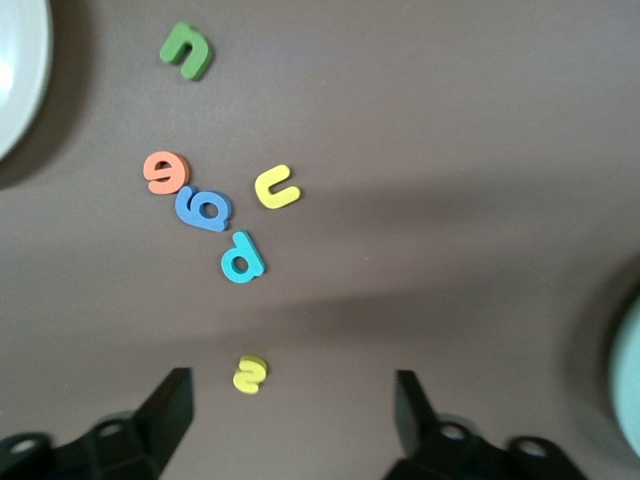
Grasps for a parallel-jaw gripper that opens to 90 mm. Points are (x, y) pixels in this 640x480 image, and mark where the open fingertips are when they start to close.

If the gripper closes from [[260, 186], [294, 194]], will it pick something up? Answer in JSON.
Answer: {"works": false, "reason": "too_narrow"}

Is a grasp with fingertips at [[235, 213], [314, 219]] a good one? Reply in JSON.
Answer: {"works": false, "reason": "slips"}

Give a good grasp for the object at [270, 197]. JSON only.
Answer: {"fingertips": [[244, 201], [311, 172]]}

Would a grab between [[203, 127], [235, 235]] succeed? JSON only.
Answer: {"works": false, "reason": "blocked"}

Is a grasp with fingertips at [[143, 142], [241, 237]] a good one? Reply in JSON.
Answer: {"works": false, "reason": "blocked"}

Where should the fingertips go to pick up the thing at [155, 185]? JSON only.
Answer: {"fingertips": [[167, 137], [204, 243]]}

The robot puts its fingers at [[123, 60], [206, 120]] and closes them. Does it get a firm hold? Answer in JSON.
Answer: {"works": false, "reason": "misses"}

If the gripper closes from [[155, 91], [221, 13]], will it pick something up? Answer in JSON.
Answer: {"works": true}

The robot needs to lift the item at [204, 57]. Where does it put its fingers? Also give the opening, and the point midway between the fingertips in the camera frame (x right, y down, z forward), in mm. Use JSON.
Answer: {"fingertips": [[155, 27], [222, 79]], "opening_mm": 47, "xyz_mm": [-78, -110, 224]}

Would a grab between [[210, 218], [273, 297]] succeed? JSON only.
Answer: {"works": false, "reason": "blocked"}

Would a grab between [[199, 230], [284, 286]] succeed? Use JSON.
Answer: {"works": false, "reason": "blocked"}

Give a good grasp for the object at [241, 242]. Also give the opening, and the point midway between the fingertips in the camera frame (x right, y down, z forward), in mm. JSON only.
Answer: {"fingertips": [[209, 272], [272, 242]], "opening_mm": 47, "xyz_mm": [-54, 11, 254]}

